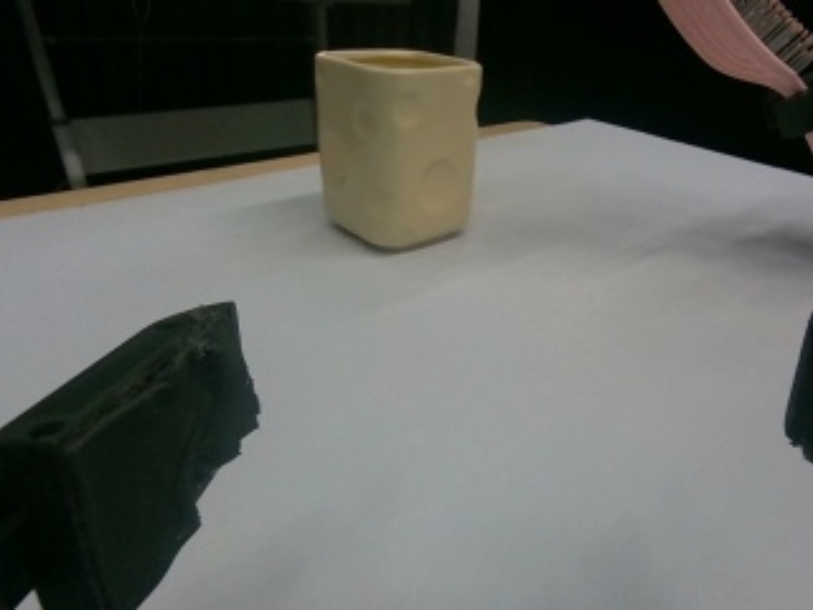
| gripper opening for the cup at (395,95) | 3.9 inches |
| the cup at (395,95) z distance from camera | 11.8 inches |
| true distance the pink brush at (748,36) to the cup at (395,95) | 7.9 inches |
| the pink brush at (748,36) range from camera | 12.0 inches |
